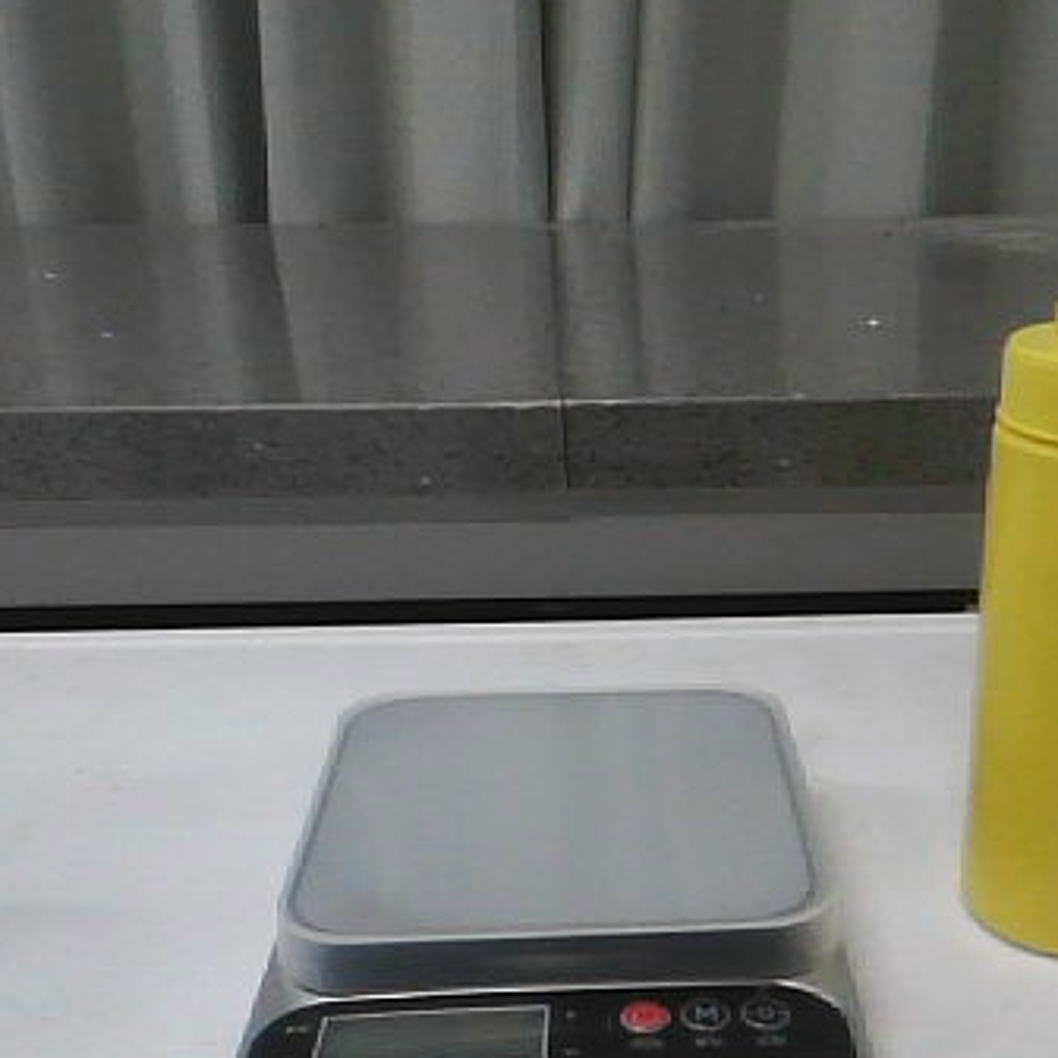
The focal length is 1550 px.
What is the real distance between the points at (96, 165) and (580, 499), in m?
0.781
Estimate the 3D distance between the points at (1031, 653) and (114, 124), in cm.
110.1
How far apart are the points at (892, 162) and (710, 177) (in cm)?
14.3
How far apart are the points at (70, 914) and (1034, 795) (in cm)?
27.7
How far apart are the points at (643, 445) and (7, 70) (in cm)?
86.3
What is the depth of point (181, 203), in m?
1.286
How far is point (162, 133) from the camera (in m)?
1.274
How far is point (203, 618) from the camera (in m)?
0.660
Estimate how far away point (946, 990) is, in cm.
41.1
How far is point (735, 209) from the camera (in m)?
1.219
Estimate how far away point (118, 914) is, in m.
0.452
